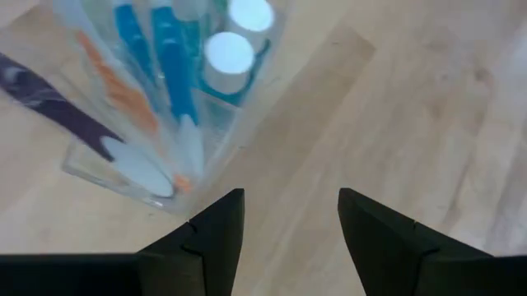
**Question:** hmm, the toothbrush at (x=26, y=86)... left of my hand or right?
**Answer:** Aligning the TCP with the toothbrush at (x=26, y=86) requires a shift to the left.

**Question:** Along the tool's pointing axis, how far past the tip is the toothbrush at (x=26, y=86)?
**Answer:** The forward distance from the fingertips along the approach axis to the toothbrush at (x=26, y=86) is 9.0 centimetres.

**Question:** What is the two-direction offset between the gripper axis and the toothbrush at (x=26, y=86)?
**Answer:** The in-plane displacement from the gripper axis to the toothbrush at (x=26, y=86) amounts to 17.6 centimetres left and 3.4 centimetres up.

